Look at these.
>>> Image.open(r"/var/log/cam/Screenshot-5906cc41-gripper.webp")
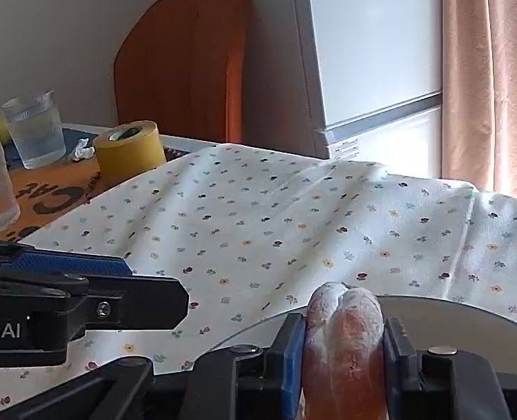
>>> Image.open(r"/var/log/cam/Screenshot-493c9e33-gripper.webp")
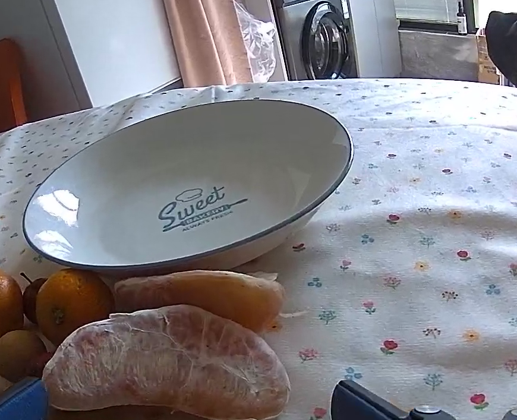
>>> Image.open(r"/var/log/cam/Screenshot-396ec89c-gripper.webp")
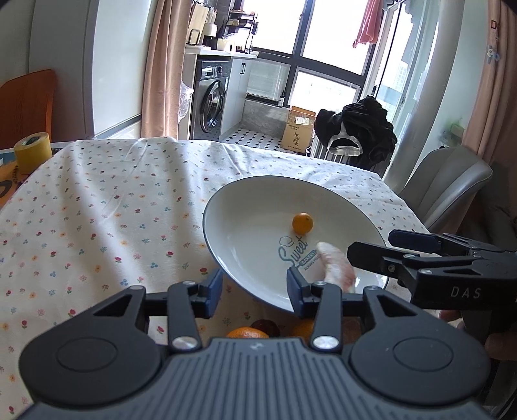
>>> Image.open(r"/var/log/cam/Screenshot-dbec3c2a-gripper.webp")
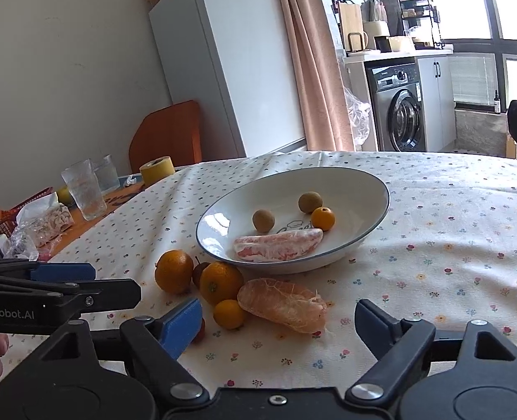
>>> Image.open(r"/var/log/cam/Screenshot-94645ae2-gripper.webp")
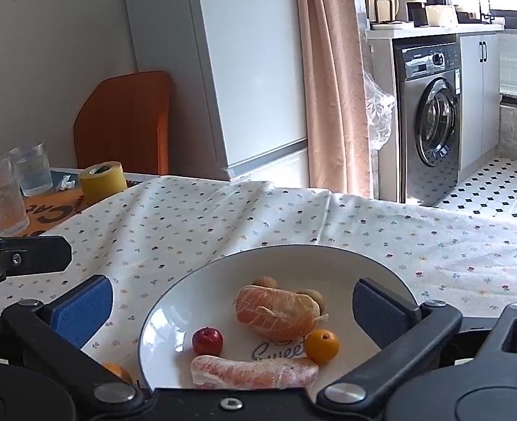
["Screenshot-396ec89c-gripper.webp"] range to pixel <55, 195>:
251 mm
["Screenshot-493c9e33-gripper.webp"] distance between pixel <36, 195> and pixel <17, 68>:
984 mm
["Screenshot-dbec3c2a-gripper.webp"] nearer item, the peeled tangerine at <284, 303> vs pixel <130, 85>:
the peeled tangerine at <284, 303>
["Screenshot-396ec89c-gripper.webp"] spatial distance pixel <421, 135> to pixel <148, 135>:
1420 mm
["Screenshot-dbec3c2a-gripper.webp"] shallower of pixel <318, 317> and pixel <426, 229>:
pixel <318, 317>
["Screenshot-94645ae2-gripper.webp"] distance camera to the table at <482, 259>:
357 mm
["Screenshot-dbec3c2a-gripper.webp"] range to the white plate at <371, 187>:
324 mm
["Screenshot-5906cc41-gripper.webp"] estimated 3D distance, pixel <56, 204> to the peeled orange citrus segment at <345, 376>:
530 mm
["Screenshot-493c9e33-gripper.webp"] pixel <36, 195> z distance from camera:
269 mm
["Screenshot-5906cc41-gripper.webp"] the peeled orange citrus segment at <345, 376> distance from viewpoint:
110 mm
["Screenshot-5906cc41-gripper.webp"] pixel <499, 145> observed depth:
1168 mm
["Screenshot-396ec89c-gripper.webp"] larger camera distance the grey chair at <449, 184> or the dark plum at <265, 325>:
the grey chair
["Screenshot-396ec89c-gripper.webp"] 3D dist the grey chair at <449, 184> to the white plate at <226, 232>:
1108 mm
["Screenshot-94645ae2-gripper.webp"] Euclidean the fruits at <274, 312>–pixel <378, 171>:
1397 mm
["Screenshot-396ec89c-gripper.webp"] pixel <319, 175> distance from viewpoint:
441 mm
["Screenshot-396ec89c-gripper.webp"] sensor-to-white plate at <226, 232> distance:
246 mm
